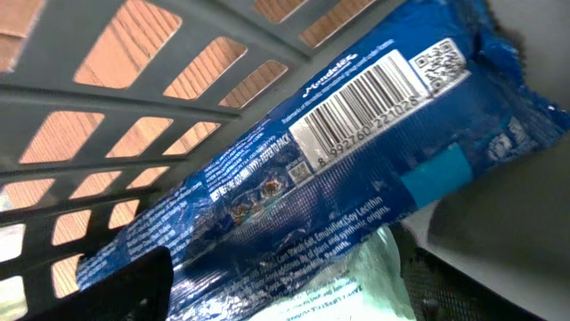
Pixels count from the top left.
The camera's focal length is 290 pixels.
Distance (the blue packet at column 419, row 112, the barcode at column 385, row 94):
1.0 cm
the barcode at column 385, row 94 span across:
1.6 cm
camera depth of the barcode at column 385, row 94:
7.7 cm
